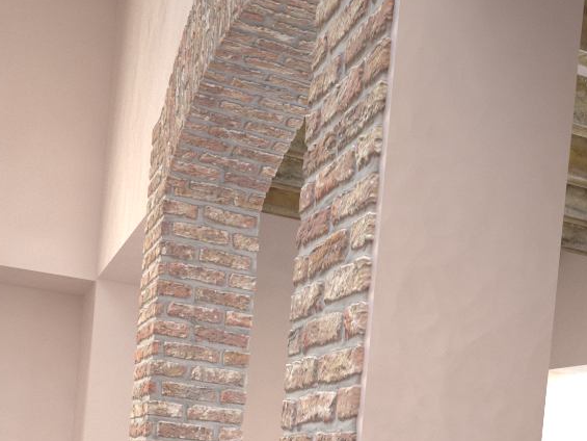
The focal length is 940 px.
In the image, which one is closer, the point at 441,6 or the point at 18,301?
the point at 441,6

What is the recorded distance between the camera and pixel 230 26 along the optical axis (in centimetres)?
320

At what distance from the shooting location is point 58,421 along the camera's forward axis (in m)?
6.51

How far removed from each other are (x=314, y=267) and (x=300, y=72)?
1.47m

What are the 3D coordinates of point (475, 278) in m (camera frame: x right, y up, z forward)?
(0.34, -0.10, 1.81)

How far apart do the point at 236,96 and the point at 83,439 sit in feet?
10.0

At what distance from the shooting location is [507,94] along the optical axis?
191 cm

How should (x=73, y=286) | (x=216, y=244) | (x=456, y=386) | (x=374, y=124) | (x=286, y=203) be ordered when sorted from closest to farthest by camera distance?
(x=456, y=386)
(x=374, y=124)
(x=216, y=244)
(x=286, y=203)
(x=73, y=286)

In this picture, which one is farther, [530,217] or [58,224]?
[58,224]

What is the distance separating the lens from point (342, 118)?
6.68ft

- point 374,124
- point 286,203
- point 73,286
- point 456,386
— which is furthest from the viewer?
point 73,286

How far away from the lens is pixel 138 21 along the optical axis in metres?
5.42

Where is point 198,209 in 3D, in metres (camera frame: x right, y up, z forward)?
(-0.37, 0.03, 4.00)

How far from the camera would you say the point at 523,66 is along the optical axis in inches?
76.0

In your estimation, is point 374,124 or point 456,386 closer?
point 456,386

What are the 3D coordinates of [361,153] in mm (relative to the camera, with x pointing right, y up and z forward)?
(128, 120, 1887)

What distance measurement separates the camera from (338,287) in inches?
74.1

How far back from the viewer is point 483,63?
190 centimetres

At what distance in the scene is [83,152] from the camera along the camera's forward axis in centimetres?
629

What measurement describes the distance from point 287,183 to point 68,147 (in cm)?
160

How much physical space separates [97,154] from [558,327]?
3121mm

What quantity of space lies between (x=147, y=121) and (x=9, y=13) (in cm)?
200

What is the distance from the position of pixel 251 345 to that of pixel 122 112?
1.62 meters
